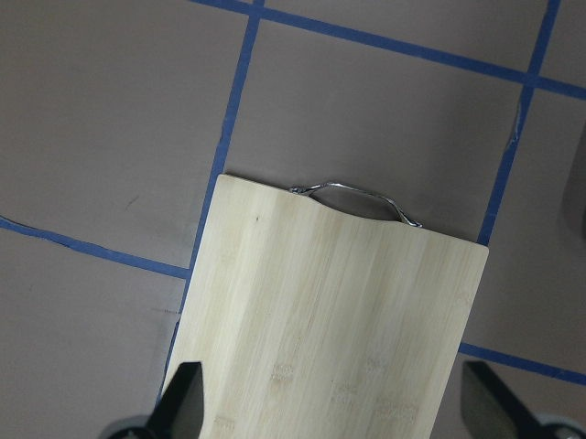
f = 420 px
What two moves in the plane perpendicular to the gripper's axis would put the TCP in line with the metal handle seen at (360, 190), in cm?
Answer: right: 4.3 centimeters, up: 6.0 centimeters
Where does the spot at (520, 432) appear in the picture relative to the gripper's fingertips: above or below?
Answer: below
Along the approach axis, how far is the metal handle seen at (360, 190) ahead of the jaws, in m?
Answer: around 0.219 meters
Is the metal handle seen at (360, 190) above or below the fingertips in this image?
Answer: above
